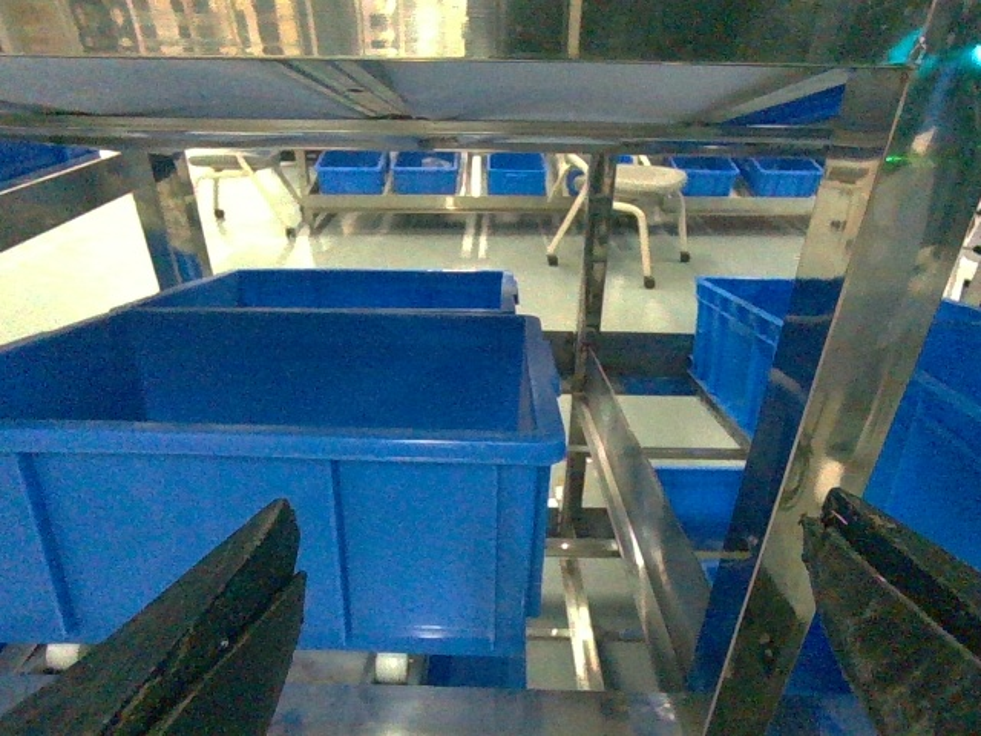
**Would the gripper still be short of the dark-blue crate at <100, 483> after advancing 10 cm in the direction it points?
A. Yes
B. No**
A.

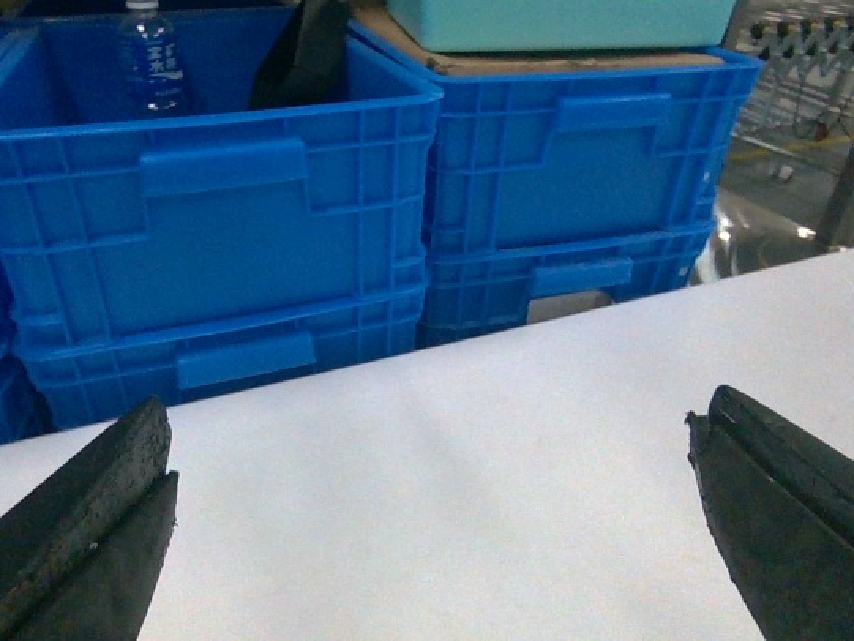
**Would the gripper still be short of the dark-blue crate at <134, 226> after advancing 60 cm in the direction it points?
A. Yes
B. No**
B.

